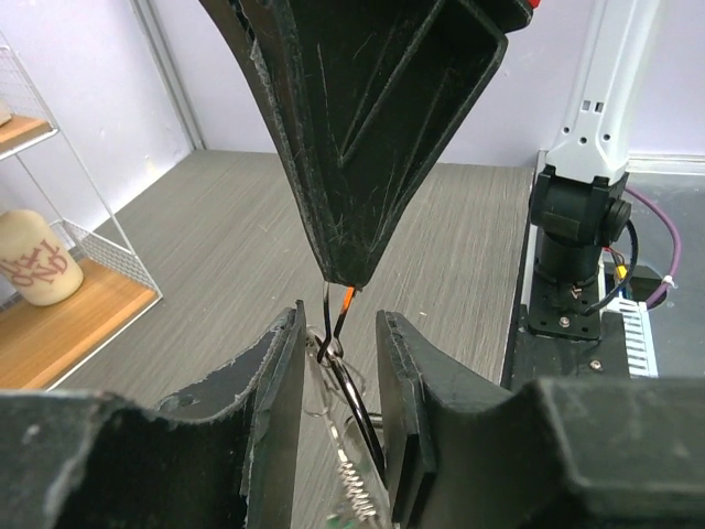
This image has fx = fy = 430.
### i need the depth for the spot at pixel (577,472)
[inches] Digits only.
1.3

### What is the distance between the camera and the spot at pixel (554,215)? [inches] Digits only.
16.6

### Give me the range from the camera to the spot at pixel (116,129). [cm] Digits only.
79.2

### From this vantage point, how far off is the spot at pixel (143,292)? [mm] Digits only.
582

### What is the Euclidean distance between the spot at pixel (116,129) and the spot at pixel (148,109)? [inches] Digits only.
3.4

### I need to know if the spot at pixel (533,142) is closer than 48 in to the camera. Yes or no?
Yes

